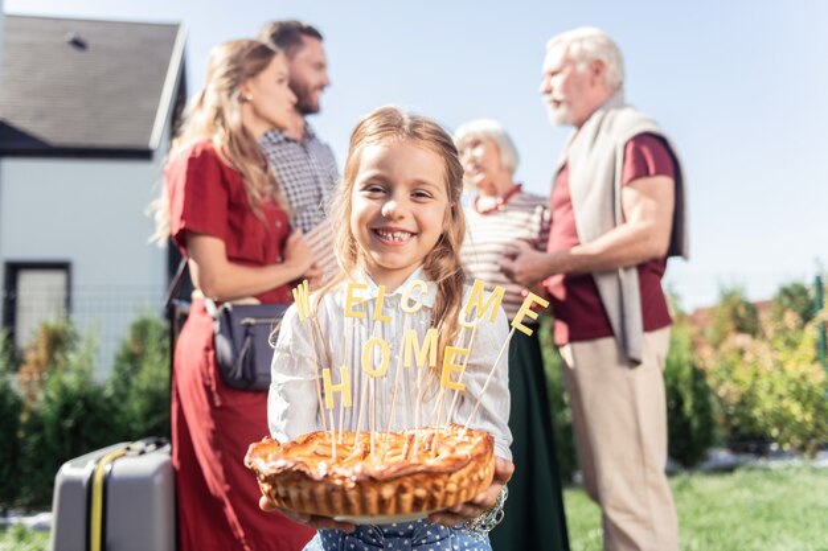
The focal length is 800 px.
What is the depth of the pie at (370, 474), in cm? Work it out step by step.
Opposite edges: (247, 468), (494, 455)
Actual span: about 38.6 cm
Span in pixels = sqrt((494 - 247)^2 + (468 - 455)^2) = 247 px
Distance from the camera = focal length * actual span / span in pixels = 800 * 38.6 / 247 = 125.0 cm
